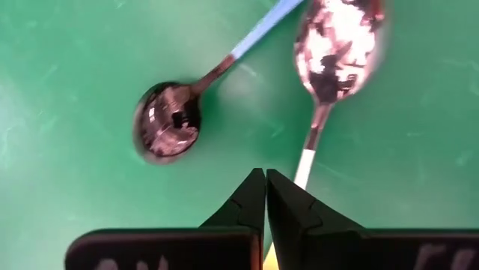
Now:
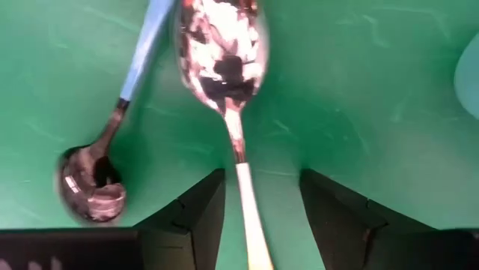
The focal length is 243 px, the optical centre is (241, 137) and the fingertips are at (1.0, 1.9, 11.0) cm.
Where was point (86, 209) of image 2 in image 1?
[151, 138]
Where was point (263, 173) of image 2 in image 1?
[319, 167]
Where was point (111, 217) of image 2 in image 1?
[165, 155]
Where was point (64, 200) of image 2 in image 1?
[138, 125]
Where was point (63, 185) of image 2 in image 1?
[145, 112]
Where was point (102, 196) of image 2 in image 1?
[172, 133]
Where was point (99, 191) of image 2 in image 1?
[171, 128]
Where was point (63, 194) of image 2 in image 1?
[140, 120]
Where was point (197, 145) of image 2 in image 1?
[273, 119]
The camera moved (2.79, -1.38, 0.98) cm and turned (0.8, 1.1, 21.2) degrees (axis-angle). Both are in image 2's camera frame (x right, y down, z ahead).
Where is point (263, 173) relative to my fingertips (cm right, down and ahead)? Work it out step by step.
In image 1: (319, 167)
Lens distortion: small
Corrected for the turn = (319, 167) rotated by (-0.8, -1.1, -21.2) degrees = (320, 141)
Disparity in x = 320 - 263 = 57 px
Pixels from centre = 320 - 241 = 79 px
Depth = (focal length · move right - pixels from centre · move ahead) / disparity = (243 · 2.79 - 79 · 0.98) / 57 = (677.97 - 77.42) / 57 = 600.55 / 57 = 10.5 cm
Right of the camera = (x - centre x) · depth / focal length = (263 - 241) · 10.5 / 243 = 1.0 cm
Down from the camera = (y - centre y) · depth / focal length = (173 - 137) · 10.5 / 243 = 1.6 cm
Offset = (right, down, depth) - fingertips = (1.0, 1.6, 10.5) - (1.0, 1.9, 11.0) = (0.0, -0.3, -0.5) cm
Would the fingertips close on that exact spot? yes
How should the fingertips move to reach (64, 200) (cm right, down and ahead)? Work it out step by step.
In image 1: (138, 125)
Lens distortion: small
Corrected for the turn = (138, 125) rotated by (-0.8, -1.1, -21.2) degrees = (136, 167)
Disparity in x = 136 - 64 = 72 px
Pixels from centre = 136 - 241 = -105 px
Depth = (focal length · move right - pixels from centre · move ahead) / disparity = (243 · 2.79 - (-105) · 0.98) / 72 = (677.97 - (-102.9)) / 72 = 780.87 / 72 = 10.8 cm
Right of the camera = (x - centre x) · depth / focal length = (64 - 241) · 10.8 / 243 = -7.9 cm
Down from the camera = (y - centre y) · depth / focal length = (200 - 137) · 10.8 / 243 = 2.8 cm
Offset = (right, down, depth) - fingertips = (-7.9, 2.8, 10.8) - (1.0, 1.9, 11.0) = (-8.9, 0.9, -0.2) cm
Would the fingertips close on that exact spot? no
